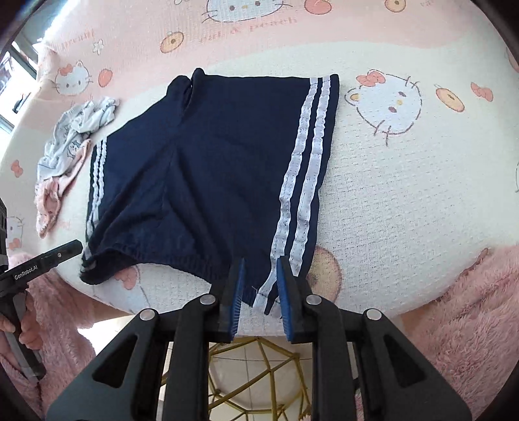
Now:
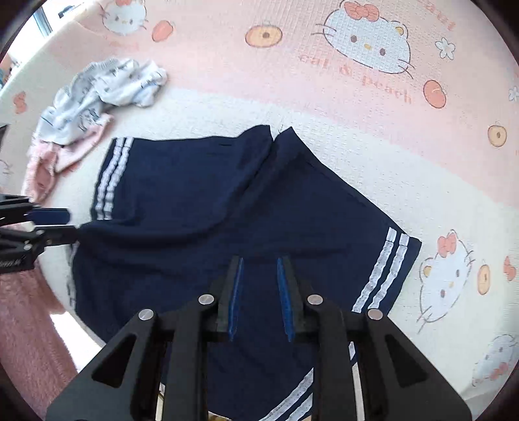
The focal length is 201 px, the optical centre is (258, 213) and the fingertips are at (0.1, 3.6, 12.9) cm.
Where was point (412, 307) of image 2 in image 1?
[356, 125]
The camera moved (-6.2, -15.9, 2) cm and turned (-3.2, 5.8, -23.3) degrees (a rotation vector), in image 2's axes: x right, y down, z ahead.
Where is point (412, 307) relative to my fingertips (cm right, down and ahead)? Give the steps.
Same point in image 1: (356, 125)
Lens distortion: too large to triangulate
Depth by eye ≈ 15.9 cm
Right of the camera ≈ 17.6 cm
Down from the camera ≈ 10.8 cm
From the fingertips = (right, down, depth) − fingertips = (17.6, 10.8, 15.9) − (0.1, 3.6, 12.9) = (17.5, 7.2, 3.0) cm
If I closed now, would that point be between the fingertips? no
